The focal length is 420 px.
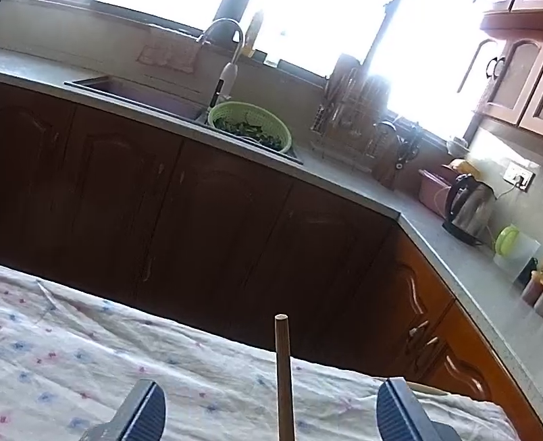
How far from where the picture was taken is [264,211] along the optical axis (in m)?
1.294

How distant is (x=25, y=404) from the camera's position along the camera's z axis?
0.896ft

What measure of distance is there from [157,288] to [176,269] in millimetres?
105

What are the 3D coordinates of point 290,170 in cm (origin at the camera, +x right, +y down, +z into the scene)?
(5.5, -15.1, 125.1)

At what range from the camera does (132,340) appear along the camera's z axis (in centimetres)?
40.0

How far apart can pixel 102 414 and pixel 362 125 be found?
1497mm

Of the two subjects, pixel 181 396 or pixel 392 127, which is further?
pixel 392 127

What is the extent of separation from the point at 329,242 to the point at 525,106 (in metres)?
0.863

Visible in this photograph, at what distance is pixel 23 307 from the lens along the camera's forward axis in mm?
371

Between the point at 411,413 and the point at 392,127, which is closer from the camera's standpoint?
the point at 411,413

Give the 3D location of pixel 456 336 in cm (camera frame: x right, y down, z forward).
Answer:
(42.1, 25.1, 85.0)

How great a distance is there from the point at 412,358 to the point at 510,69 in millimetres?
1193

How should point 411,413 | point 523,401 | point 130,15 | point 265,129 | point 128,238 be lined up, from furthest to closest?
point 130,15
point 265,129
point 128,238
point 523,401
point 411,413

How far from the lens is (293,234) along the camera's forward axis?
132.6 centimetres

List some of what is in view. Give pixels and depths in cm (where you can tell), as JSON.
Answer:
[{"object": "bench", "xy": [4, 390], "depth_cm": 27.4}, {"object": "green colander", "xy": [251, 117], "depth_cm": 153.2}, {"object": "counter", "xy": [510, 335], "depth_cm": 73.5}, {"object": "sink", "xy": [139, 96]}]

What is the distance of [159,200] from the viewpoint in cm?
126.1

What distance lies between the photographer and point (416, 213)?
142.2cm

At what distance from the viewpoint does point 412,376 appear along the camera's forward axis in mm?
945
